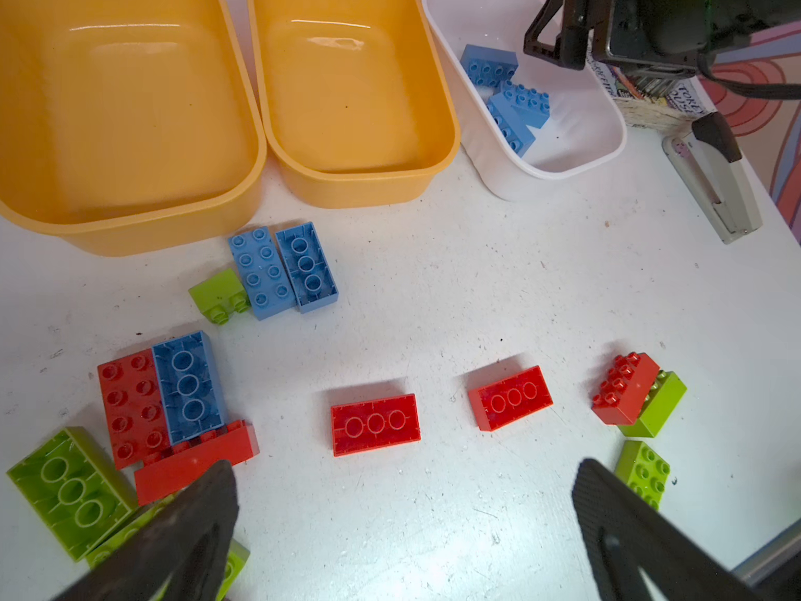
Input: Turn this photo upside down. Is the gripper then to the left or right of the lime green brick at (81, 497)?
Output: Left.
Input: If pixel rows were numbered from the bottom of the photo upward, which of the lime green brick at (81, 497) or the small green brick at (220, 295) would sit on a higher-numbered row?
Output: The small green brick.
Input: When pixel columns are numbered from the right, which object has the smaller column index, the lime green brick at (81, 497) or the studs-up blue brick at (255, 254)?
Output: The studs-up blue brick.
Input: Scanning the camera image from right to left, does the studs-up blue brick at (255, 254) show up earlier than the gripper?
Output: No.
